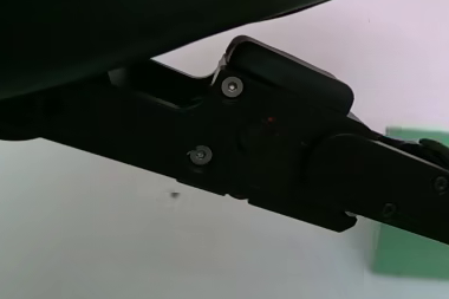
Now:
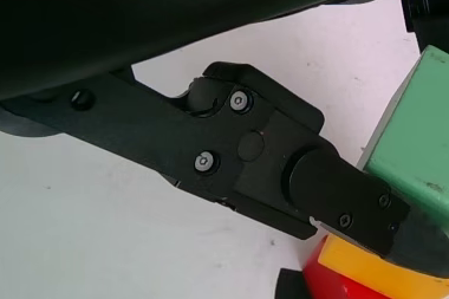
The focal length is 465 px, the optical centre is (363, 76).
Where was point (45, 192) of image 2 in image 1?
[373, 79]
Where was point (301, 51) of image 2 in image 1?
out of view
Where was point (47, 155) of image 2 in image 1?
[369, 61]
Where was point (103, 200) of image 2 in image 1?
[412, 87]
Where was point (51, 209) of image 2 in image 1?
[379, 89]
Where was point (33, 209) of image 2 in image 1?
[368, 88]
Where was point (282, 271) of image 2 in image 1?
out of view
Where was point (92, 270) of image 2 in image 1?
[416, 123]
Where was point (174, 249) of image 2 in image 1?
out of view
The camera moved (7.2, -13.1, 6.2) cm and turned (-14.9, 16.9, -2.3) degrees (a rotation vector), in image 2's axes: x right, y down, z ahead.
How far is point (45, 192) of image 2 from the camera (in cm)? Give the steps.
Same point in image 1: (373, 79)
Lens distortion: too large to triangulate
Estimated depth ~ 21.9 cm
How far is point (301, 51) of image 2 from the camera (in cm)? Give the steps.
Same point in image 1: out of view, so can't triangulate
Estimated depth ~ 31.2 cm
